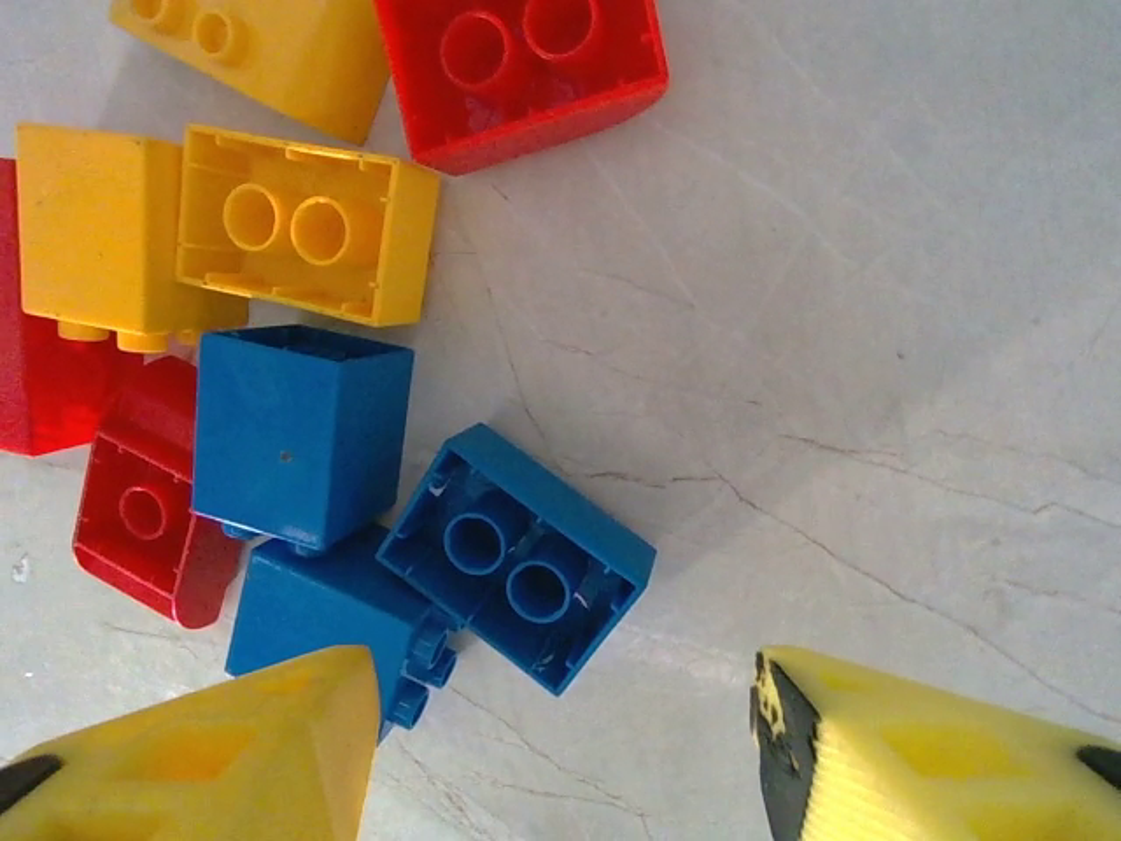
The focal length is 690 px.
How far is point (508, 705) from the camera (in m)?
0.169
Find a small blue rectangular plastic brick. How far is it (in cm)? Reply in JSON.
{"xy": [515, 556], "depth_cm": 14.3}
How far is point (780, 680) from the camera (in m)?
0.081
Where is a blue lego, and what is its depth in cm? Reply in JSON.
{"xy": [305, 605], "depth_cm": 14.0}
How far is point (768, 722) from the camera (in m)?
0.087
